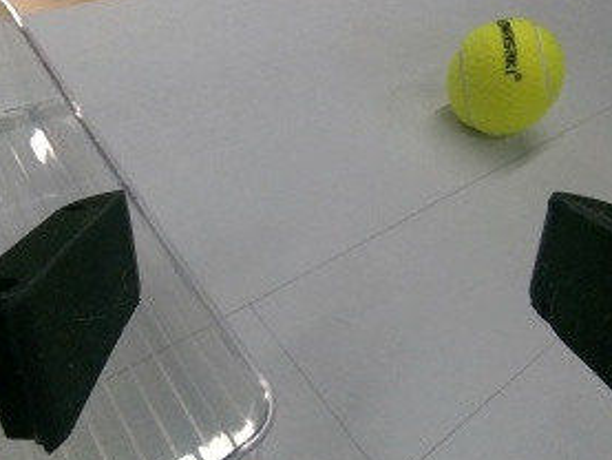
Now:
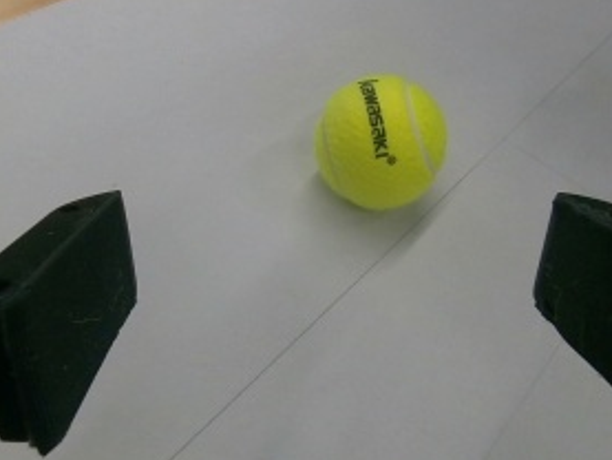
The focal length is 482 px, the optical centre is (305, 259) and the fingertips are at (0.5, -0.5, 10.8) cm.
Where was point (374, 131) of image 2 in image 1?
[507, 52]
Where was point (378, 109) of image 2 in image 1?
[512, 35]
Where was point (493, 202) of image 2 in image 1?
[594, 150]
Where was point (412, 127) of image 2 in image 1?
[539, 52]
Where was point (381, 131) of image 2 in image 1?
[513, 52]
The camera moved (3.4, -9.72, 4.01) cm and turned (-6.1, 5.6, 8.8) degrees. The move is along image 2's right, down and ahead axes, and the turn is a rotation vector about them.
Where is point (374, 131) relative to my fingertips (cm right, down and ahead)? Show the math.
Match in image 1: (507, 52)
Lens distortion: small
Corrected for the turn = (507, 52) rotated by (6.1, -5.6, -8.8) degrees = (425, -30)
Parallax in y = -30 - 131 = -161 px
Pixels from centre = -30 - 259 = -289 px
Depth = (focal length * move down - pixels from centre * move ahead) / parallax = (482 * (-9.72) - (-289) * 4.01) / (-161) = (-4685.04 - (-1158.89)) / (-161) = -3526.15 / (-161) = 21.9 cm
Right of the camera = (x - centre x) * depth / focal length = (374 - 305) * 21.9 / 482 = 3.1 cm
Down from the camera = (y - centre y) * depth / focal length = (131 - 259) * 21.9 / 482 = -5.8 cm
Offset = (right, down, depth) - fingertips = (3.1, -5.8, 21.9) - (0.5, -0.5, 10.8) = (2.6, -5.3, 11.1) cm
Between the fingers? no
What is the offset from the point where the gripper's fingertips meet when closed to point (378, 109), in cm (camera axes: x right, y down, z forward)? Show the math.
Match in image 1: (512, 35)
Lens distortion: small
Corrected for the turn = (512, 35) rotated by (6.1, -5.6, -8.8) degrees = (428, -49)
Parallax in y = -49 - 109 = -158 px
Pixels from centre = -49 - 259 = -308 px
Depth = (focal length * move down - pixels from centre * move ahead) / parallax = (482 * (-9.72) - (-308) * 4.01) / (-158) = (-4685.04 - (-1235.08)) / (-158) = -3449.96 / (-158) = 21.8 cm
Right of the camera = (x - centre x) * depth / focal length = (378 - 305) * 21.8 / 482 = 3.3 cm
Down from the camera = (y - centre y) * depth / focal length = (109 - 259) * 21.8 / 482 = -6.8 cm
Offset = (right, down, depth) - fingertips = (3.3, -6.8, 21.8) - (0.5, -0.5, 10.8) = (2.8, -6.3, 11.0) cm
Between the fingers? no
